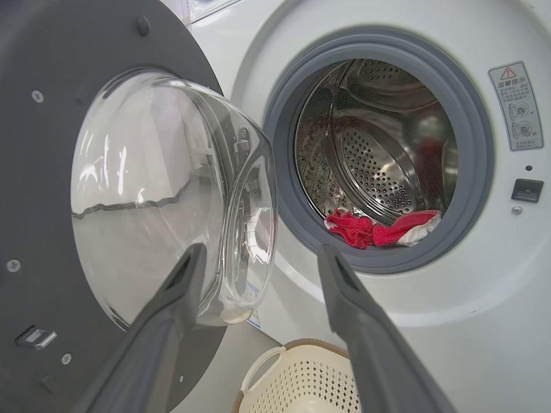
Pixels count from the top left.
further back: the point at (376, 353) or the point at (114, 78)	the point at (114, 78)
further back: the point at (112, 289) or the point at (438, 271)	the point at (438, 271)
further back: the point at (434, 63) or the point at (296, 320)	the point at (296, 320)
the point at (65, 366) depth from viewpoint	16.4cm
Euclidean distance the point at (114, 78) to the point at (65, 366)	21.5cm
